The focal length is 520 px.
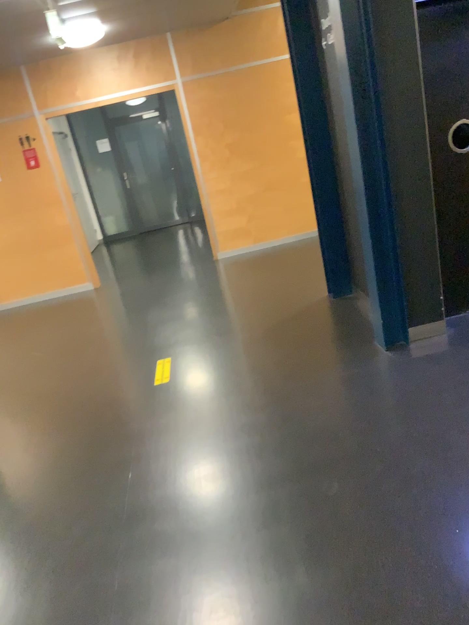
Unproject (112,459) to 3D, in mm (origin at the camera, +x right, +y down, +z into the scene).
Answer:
(-614, 779, 2650)

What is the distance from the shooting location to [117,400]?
3281 millimetres

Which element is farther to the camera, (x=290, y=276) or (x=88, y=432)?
(x=290, y=276)

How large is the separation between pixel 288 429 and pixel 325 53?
250cm

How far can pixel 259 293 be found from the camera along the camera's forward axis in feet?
15.2

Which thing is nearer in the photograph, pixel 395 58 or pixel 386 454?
pixel 386 454

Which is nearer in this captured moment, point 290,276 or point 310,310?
point 310,310

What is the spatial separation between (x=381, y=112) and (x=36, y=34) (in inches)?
129

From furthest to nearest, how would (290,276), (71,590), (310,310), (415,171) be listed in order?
(290,276) → (310,310) → (415,171) → (71,590)

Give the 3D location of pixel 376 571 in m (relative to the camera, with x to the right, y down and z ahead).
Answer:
(0.46, 0.86, 1.69)

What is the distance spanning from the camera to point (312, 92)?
374 cm

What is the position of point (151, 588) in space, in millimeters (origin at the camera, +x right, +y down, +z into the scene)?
(-287, 991, 1828)

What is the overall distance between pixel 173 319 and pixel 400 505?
9.45 feet

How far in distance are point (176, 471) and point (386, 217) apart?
178 centimetres

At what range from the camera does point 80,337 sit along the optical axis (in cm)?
467

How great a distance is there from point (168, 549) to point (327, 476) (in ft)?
2.31

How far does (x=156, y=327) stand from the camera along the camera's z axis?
441 cm

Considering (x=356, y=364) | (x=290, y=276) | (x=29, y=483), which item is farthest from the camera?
(x=290, y=276)

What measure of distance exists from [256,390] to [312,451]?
72cm

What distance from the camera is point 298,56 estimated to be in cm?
369

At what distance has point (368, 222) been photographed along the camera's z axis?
296 centimetres

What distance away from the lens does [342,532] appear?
1.88 metres

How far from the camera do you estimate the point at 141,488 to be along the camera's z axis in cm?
237
